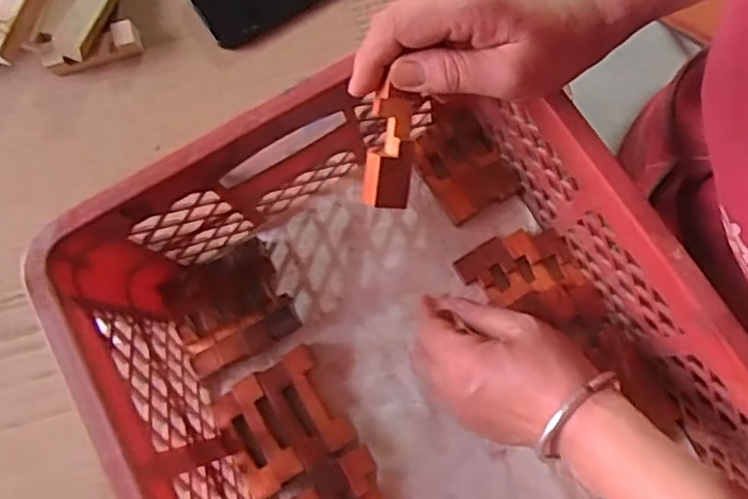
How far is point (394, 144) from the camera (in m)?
0.37
